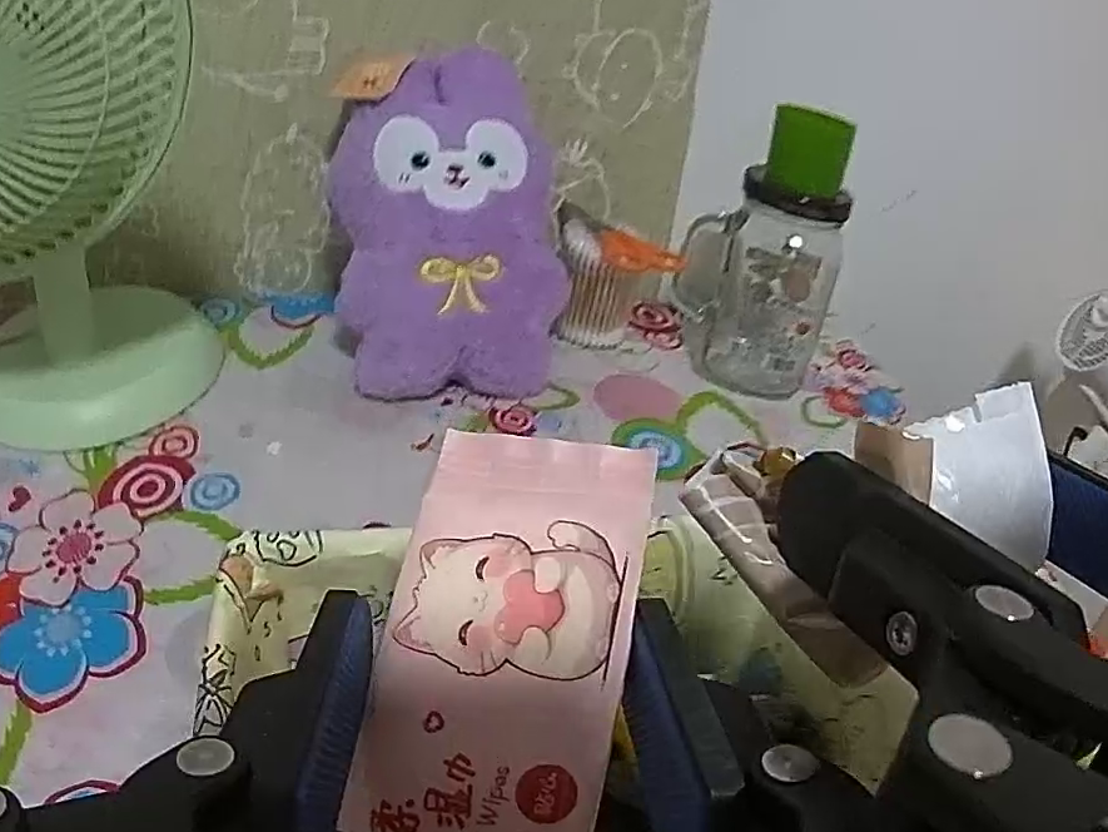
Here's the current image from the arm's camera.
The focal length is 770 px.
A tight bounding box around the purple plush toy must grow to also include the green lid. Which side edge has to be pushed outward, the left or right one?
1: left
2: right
2
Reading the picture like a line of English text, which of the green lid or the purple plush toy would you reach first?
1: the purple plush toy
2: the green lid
1
